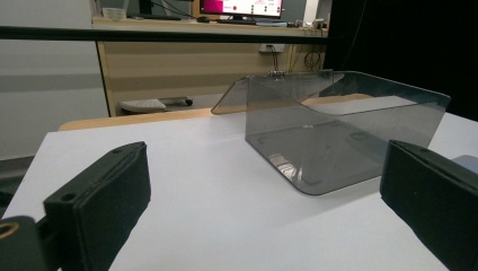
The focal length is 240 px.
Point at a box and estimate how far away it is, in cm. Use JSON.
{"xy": [326, 116], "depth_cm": 22.6}
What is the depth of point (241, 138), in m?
0.391
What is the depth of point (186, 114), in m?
0.519
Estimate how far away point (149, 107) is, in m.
1.878
